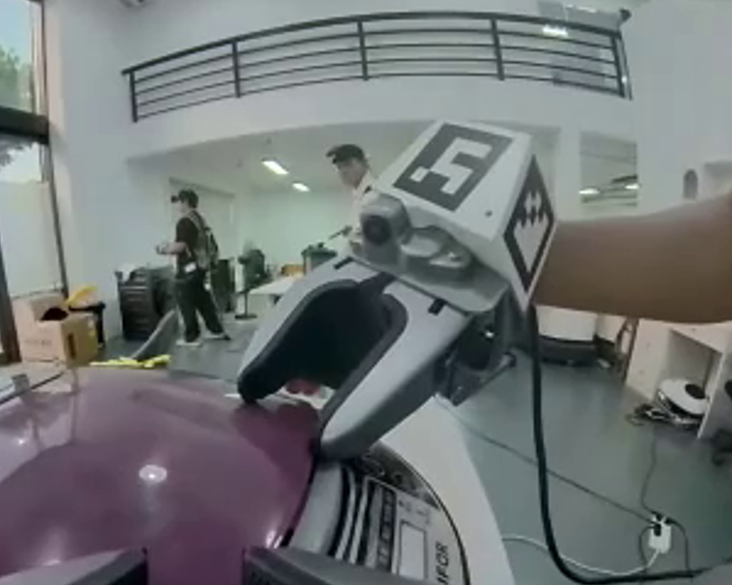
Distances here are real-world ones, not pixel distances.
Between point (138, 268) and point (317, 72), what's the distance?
3.11 m

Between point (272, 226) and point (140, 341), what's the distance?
3.90 m

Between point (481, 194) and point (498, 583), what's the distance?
0.36 m

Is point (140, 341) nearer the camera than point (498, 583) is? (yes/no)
no

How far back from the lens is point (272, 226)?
6.97 m

